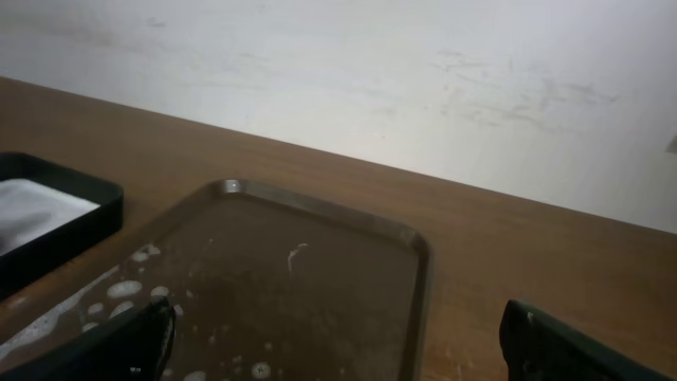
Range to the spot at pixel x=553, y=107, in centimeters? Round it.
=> 52
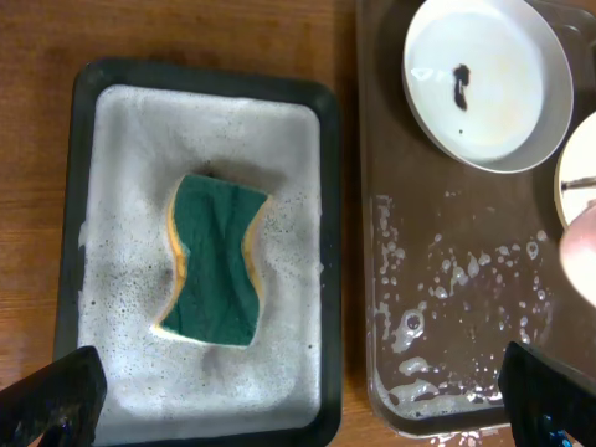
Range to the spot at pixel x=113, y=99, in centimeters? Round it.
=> 30
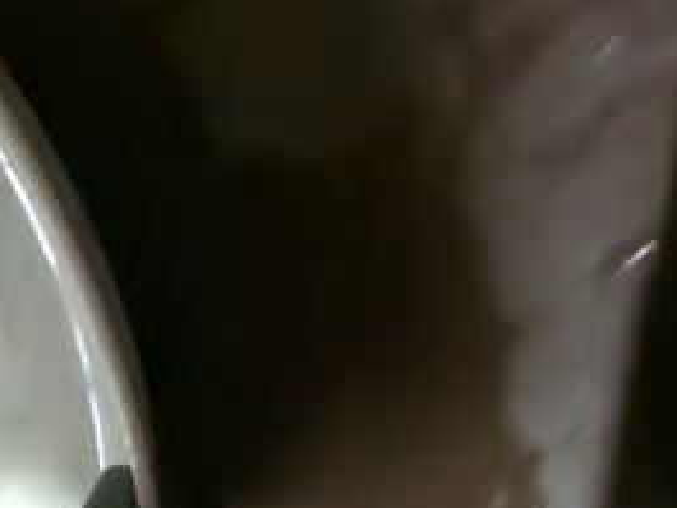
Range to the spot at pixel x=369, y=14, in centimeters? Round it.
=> 8
